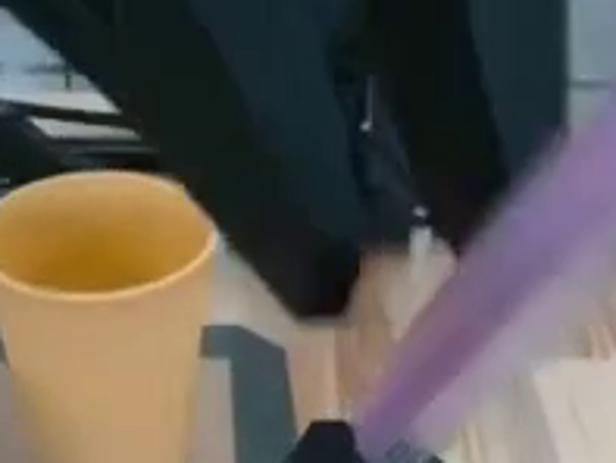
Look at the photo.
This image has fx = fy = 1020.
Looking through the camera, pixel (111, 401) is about 329 millimetres away.
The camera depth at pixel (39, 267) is 352 millimetres.
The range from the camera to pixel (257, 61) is 77 millimetres.
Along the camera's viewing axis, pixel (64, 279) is 361 millimetres out.
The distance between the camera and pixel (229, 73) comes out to 77 millimetres.
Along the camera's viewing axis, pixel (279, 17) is 78 millimetres out.
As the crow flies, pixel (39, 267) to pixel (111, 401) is 58 millimetres.
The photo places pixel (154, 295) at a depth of 305 millimetres.
